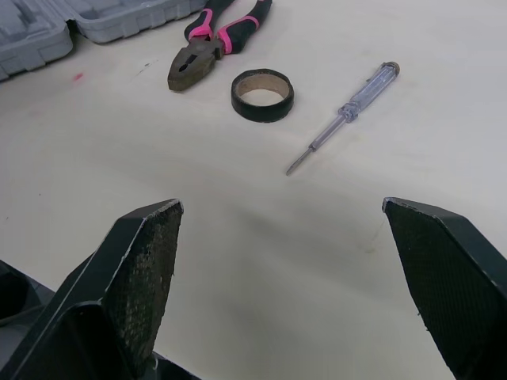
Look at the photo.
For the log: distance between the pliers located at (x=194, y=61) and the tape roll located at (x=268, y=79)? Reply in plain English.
The vector from the pliers located at (x=194, y=61) to the tape roll located at (x=268, y=79) has a length of 55 millimetres.
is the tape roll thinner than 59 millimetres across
Yes.
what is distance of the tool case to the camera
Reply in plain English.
The camera is separated from the tool case by 244 millimetres.
